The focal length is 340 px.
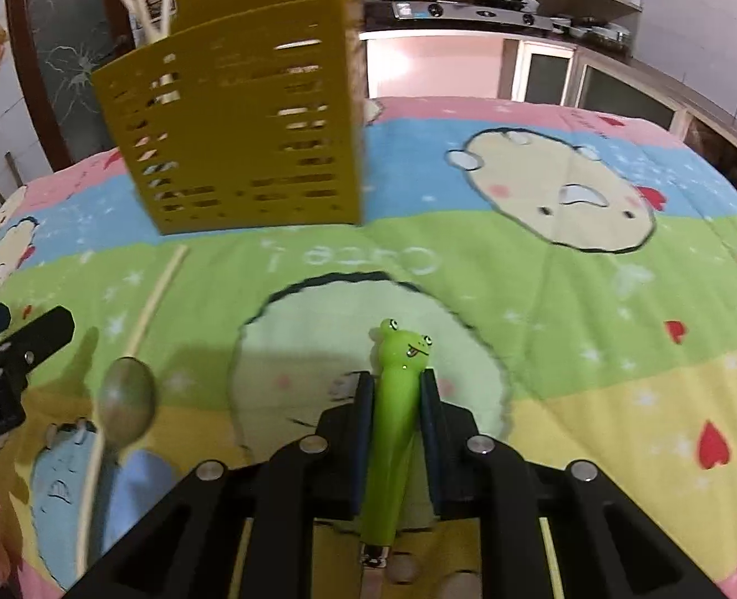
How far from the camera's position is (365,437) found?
0.278ft

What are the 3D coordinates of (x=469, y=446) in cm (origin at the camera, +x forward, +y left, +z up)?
(7.5, -2.4, -3.6)

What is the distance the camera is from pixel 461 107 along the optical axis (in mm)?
277

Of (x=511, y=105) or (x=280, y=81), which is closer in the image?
(x=280, y=81)

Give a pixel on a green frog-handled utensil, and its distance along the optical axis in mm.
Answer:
(394, 426), 105 mm

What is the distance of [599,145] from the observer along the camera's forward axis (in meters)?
0.235

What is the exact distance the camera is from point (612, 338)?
12.9 cm

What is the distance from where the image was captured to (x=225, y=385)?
135mm

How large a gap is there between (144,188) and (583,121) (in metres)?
0.395

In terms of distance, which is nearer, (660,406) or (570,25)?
(660,406)

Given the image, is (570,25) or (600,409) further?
(570,25)

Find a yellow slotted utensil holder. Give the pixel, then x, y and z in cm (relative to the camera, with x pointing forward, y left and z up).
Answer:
(238, 121), at (15.0, 6.8, 9.0)

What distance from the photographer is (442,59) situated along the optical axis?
942mm

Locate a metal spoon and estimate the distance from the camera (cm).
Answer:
(127, 398), 12.5 cm

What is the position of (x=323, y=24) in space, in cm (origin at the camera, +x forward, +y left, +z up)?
(11.1, 2.2, 11.8)

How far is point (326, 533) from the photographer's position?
0.324ft

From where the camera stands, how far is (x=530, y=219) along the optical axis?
0.182m

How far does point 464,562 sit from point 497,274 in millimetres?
131

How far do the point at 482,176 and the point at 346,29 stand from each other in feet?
0.443

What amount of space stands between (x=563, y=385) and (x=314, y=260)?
0.134 meters
